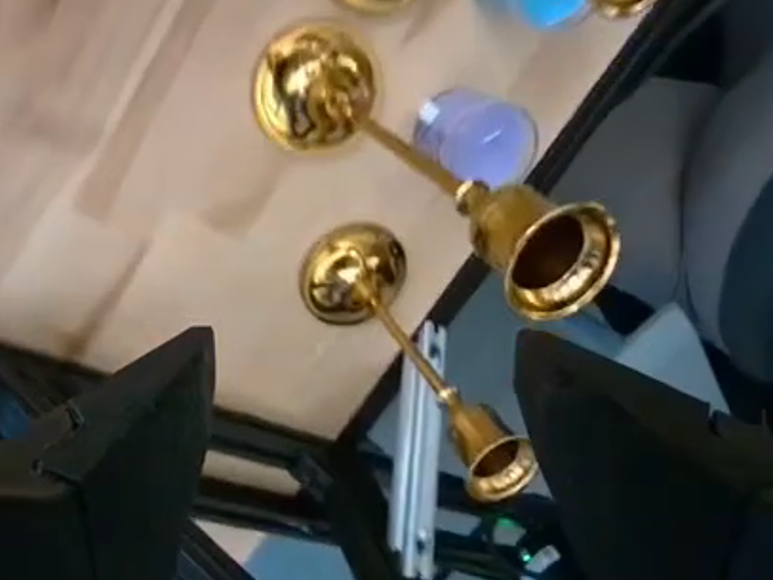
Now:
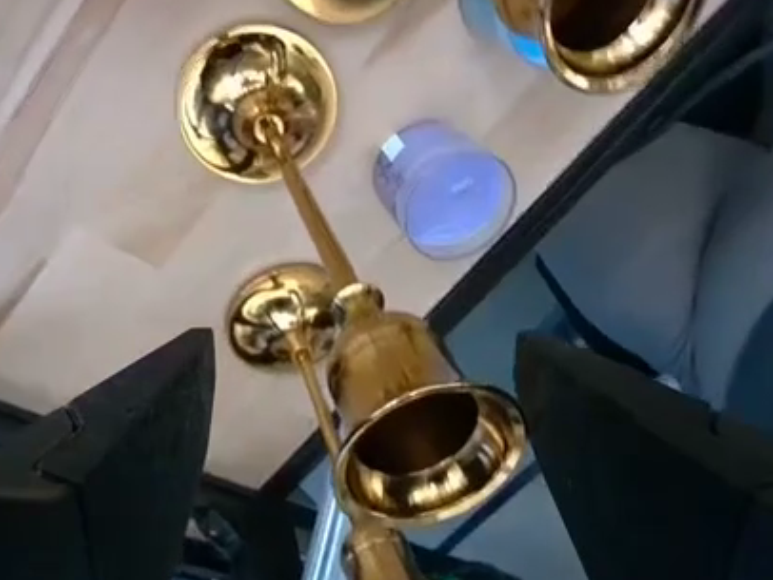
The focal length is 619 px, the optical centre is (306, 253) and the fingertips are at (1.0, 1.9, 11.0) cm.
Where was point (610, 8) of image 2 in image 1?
out of view
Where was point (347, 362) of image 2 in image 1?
[486, 225]
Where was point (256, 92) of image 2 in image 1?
[319, 78]
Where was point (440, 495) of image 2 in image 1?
[570, 293]
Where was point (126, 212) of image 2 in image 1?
[213, 193]
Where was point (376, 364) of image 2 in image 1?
[505, 220]
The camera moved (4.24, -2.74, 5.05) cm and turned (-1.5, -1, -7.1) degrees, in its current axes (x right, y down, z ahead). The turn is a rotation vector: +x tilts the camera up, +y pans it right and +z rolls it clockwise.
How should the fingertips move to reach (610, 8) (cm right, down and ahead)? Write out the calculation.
Match in image 1: out of view, so can't triangulate
Estimated depth ≈ 11.4 cm
Right of the camera = (x - centre x) * depth / focal length = (610 - 306) * 11.4 / 619 = 5.6 cm
Down from the camera = (y - centre y) * depth / focal length = (8 - 253) * 11.4 / 619 = -4.5 cm
Offset = (right, down, depth) - fingertips = (5.6, -4.5, 11.4) - (1.0, 1.9, 11.0) = (4.6, -6.4, 0.4) cm
Between the fingers? no
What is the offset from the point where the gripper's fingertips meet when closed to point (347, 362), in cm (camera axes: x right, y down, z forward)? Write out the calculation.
Match in image 1: (486, 225)
Lens distortion: small
Corrected for the turn = (486, 225) rotated by (1.5, 1, 7.1) degrees = (501, 232)
Disparity in x = 501 - 347 = 154 px
Pixels from centre = 501 - 306 = 195 px
Depth = (focal length * move right - pixels from centre * move ahead) / disparity = (619 * 4.24 - 195 * 5.05) / 154 = (2624.56 - 984.75) / 154 = 1639.81 / 154 = 10.6 cm
Right of the camera = (x - centre x) * depth / focal length = (347 - 306) * 10.6 / 619 = 0.7 cm
Down from the camera = (y - centre y) * depth / focal length = (362 - 253) * 10.6 / 619 = 1.9 cm
Offset = (right, down, depth) - fingertips = (0.7, 1.9, 10.6) - (1.0, 1.9, 11.0) = (-0.3, 0.0, -0.4) cm
Between the fingers? yes
